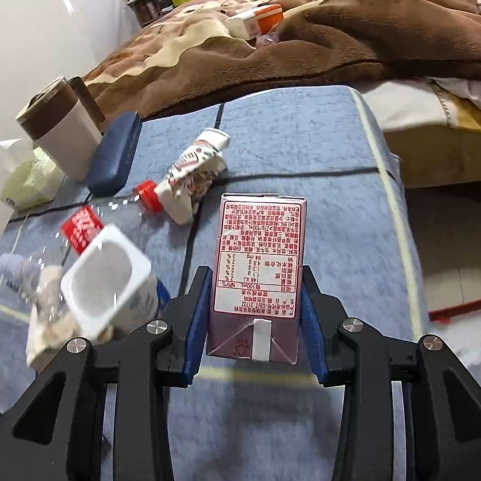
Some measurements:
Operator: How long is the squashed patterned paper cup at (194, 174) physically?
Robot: 8.5 cm
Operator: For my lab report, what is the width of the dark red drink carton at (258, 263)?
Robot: 3.5 cm
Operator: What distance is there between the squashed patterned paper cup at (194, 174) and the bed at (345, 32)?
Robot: 45.2 cm
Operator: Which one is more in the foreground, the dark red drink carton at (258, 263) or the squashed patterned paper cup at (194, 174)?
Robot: the dark red drink carton
